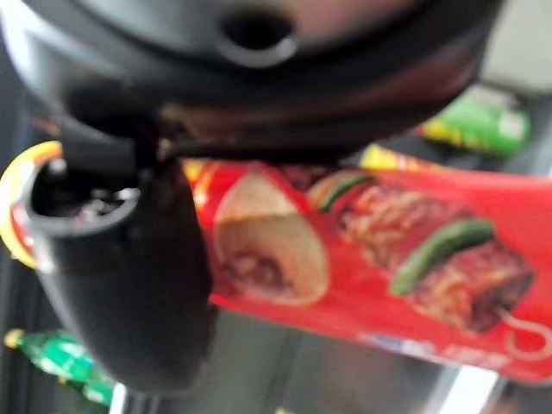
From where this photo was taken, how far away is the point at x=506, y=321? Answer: 7.3 cm.
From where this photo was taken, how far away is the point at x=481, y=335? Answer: 7.3 cm.
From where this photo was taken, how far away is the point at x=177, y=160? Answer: 6.7 cm.
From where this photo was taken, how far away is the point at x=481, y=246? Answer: 7.3 cm.
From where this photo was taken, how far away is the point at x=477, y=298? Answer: 7.4 cm.
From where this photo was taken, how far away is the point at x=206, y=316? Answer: 8.1 cm.
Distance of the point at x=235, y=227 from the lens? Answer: 8.5 cm.
